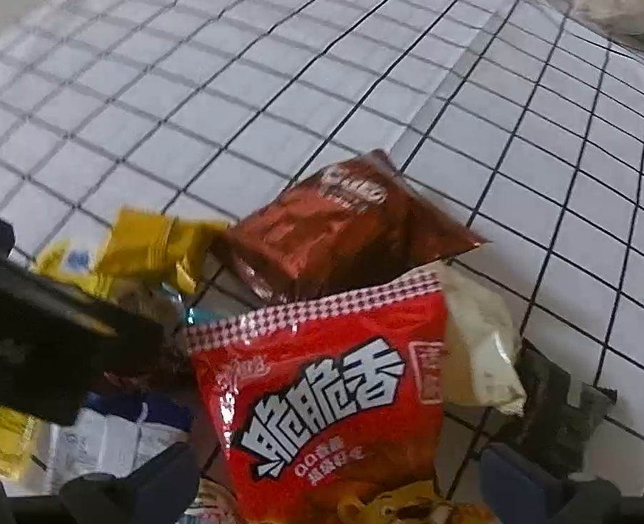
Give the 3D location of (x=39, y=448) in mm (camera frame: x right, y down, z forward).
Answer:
(-121, 75, 190)

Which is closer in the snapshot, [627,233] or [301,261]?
[301,261]

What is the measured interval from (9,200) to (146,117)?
0.321 ft

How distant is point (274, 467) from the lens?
0.565ft

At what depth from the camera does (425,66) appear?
1.163ft

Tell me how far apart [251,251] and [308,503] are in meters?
0.113

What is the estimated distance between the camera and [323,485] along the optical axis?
0.544 feet

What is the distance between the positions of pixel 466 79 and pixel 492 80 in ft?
0.070

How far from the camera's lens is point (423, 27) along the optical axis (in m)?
0.385

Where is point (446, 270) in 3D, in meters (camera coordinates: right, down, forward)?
(0.050, 0.003, 0.207)

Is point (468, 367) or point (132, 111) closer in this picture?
point (468, 367)

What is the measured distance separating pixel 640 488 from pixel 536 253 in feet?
0.449

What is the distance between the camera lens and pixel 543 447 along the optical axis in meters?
0.185

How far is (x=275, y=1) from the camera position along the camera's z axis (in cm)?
39.1

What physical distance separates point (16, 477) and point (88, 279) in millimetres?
98

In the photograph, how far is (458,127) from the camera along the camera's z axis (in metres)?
0.321

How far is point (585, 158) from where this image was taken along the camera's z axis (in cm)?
32.0

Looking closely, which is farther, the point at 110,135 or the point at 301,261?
the point at 110,135

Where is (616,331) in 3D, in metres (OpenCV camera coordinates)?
(0.158, 0.034, 0.250)

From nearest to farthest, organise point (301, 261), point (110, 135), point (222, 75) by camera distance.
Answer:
point (301, 261)
point (110, 135)
point (222, 75)

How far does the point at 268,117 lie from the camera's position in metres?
0.313

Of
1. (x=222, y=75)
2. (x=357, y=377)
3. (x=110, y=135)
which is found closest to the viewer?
(x=357, y=377)

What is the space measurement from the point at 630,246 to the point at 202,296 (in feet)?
0.814
